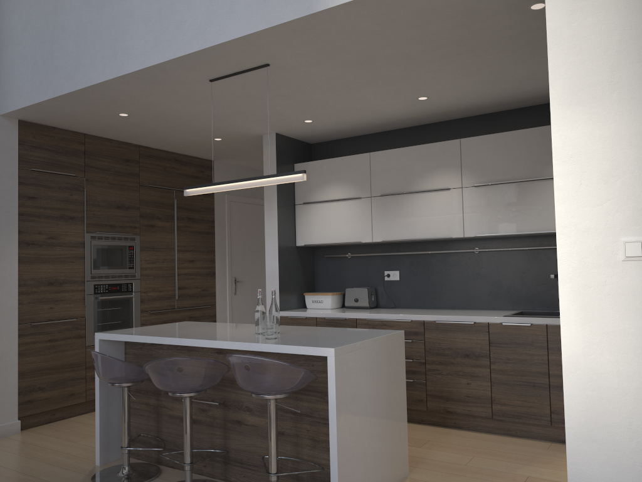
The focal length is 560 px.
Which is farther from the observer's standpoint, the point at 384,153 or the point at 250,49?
the point at 384,153

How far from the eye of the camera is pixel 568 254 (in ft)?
6.88

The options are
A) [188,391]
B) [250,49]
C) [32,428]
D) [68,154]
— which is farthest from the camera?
[68,154]

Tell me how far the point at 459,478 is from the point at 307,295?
2.46 m

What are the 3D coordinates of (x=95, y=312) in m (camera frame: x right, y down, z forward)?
(-3.34, 1.06, 8.25)

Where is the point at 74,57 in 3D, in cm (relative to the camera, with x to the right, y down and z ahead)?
(-170, -127, 385)

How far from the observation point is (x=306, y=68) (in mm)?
3533

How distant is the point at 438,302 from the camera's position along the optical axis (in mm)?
4879

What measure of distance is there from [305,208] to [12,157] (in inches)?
97.9

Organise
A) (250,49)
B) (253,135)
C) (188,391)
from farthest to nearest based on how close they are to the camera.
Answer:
1. (253,135)
2. (250,49)
3. (188,391)

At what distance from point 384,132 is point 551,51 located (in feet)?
10.1

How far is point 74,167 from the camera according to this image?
4899mm

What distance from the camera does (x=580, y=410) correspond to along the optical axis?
2.06 m

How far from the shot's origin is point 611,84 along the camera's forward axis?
2.04 m

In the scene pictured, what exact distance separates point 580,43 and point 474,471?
2442 millimetres

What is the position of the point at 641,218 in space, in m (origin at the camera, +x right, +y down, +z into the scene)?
(1.14, -0.08, 1.97)

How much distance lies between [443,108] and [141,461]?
343 cm

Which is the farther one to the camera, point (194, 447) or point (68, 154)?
point (68, 154)

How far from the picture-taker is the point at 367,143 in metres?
5.31

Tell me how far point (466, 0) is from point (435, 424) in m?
3.04

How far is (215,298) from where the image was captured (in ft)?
20.7

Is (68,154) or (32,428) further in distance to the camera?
(68,154)

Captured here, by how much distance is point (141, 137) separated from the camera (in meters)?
5.20
